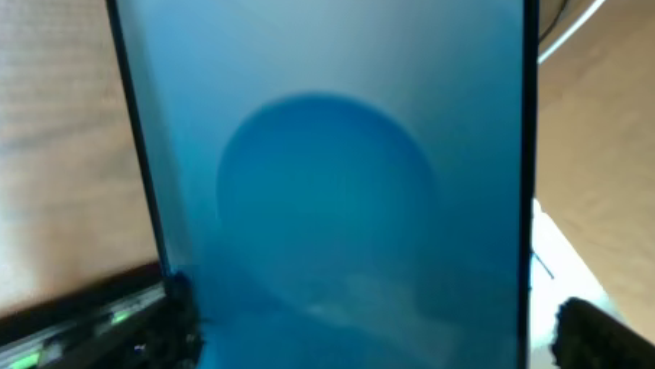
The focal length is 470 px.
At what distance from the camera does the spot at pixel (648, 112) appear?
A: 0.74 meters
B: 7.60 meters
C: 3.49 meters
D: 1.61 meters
A: 0.74 meters
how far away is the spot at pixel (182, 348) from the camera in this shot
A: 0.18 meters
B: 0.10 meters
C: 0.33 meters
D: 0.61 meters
B: 0.10 meters
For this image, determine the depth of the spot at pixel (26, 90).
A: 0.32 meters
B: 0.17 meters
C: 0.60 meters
B: 0.17 meters
